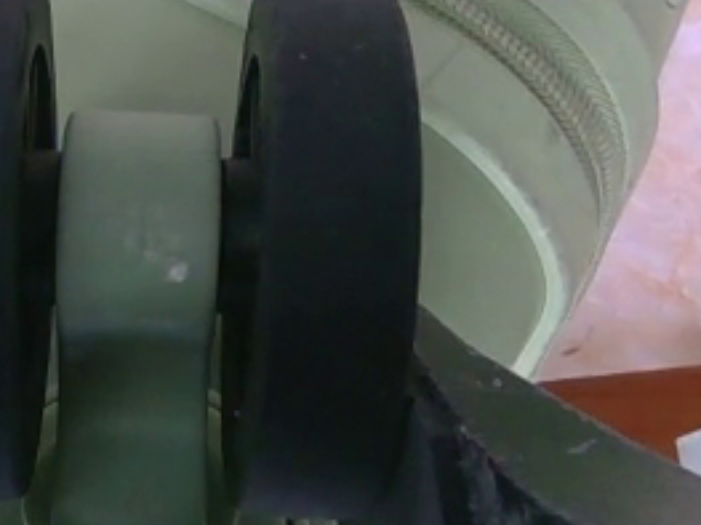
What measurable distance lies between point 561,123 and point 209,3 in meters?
0.061

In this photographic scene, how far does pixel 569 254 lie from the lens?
19.6 centimetres

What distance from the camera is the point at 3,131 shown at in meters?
0.095

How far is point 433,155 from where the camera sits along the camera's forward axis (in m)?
0.179

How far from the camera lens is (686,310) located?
16.00 inches

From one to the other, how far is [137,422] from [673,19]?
0.556ft

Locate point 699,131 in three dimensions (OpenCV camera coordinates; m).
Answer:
(0.097, -0.038, 0.348)

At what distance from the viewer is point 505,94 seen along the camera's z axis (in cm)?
19.0

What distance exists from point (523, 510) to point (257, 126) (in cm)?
4.9

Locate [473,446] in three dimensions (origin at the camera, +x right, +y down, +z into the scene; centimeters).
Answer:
(0.8, 1.3, 8.9)

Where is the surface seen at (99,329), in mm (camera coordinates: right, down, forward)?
(-24, 6, 107)

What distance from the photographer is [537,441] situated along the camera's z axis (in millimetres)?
93

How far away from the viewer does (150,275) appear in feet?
0.350

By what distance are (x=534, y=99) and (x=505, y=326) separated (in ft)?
0.125

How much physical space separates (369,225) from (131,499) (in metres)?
0.040

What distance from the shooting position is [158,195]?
109mm

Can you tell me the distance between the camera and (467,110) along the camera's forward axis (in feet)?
0.602
